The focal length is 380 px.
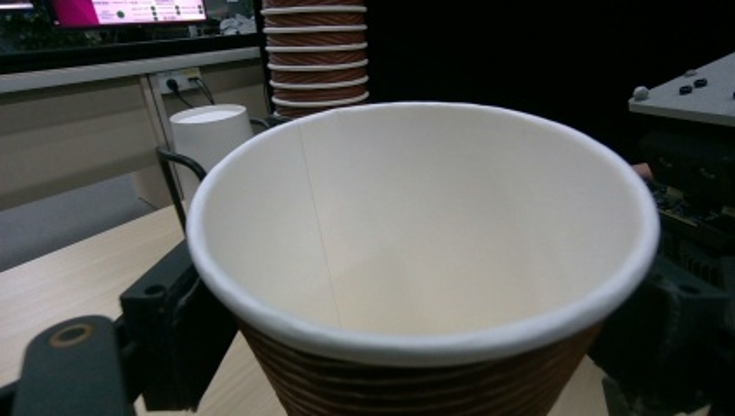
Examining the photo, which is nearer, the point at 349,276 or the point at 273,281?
the point at 273,281

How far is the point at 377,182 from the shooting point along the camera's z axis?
10.7 centimetres

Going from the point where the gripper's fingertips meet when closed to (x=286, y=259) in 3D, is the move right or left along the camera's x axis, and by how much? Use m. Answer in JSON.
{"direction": "left", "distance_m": 0.030}

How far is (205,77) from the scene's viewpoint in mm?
1519

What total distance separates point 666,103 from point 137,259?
426 millimetres

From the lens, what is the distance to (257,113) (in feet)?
5.708

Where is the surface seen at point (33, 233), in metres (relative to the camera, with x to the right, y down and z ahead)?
(-1.527, 0.112, 1.708)

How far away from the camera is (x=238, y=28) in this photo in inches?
68.81

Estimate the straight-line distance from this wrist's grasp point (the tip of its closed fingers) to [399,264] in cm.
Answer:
1.0

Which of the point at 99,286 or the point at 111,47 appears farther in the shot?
the point at 111,47

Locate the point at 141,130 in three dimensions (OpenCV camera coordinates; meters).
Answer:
(-0.865, -0.298, 1.431)

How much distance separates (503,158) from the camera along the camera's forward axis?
0.093 m

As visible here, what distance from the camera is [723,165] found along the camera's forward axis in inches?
5.52

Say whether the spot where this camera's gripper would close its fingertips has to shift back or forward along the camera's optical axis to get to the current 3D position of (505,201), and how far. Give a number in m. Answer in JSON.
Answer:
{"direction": "back", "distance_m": 0.019}

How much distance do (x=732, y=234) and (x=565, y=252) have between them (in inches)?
5.04

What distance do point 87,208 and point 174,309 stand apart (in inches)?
90.49

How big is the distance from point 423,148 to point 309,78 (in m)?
0.229

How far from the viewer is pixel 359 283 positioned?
11.7 cm

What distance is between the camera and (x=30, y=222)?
1795mm

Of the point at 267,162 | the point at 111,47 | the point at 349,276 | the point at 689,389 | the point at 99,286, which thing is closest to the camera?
the point at 689,389

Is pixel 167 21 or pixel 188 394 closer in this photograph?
pixel 188 394

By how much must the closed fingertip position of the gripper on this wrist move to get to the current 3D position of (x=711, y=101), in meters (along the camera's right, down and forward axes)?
(0.123, -0.049, 0.031)

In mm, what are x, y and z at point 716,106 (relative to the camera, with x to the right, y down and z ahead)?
(131, -38, 140)

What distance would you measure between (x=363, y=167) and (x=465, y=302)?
0.049m

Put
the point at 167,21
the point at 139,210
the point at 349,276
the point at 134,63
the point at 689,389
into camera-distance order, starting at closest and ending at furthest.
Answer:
the point at 689,389
the point at 349,276
the point at 134,63
the point at 167,21
the point at 139,210

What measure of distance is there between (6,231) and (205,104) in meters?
1.148

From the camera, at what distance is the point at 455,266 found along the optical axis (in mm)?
109
